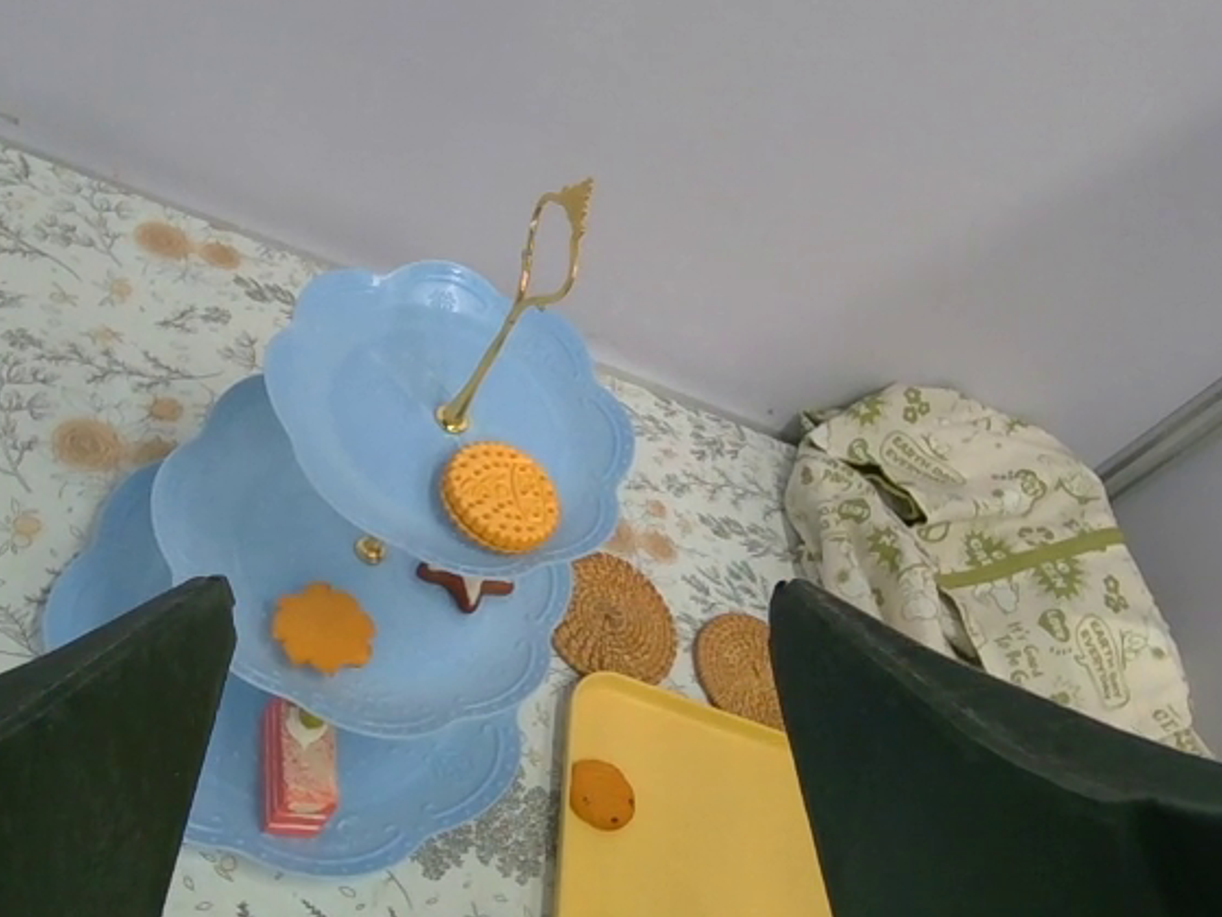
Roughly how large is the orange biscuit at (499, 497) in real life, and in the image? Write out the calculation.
Physical size ≈ 4.7 cm
Endpoints: (456, 454), (542, 540)
Apparent size = √((542 - 456)² + (540 - 454)²) = 122 px
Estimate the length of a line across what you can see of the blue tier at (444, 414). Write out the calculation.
Physical size ≈ 14.9 cm
Endpoints: (283, 332), (615, 502)
Apparent size = √((615 - 283)² + (502 - 332)²) = 373 px
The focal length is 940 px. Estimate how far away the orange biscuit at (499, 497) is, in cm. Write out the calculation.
Depth = focal length × physical size / apparent size = 940 × 4.7 / 122 = 36.2 cm
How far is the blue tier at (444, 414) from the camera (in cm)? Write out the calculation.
Depth = focal length × physical size / apparent size = 940 × 14.9 / 373 = 37.5 cm
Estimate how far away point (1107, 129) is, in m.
0.684
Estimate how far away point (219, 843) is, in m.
0.423
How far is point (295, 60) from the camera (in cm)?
64.2
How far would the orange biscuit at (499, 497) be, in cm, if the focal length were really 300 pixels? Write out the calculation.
Depth = focal length × physical size / apparent size = 300 × 4.7 / 122 = 11.6 cm
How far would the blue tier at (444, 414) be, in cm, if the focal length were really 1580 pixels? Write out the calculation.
Depth = focal length × physical size / apparent size = 1580 × 14.9 / 373 = 63.1 cm
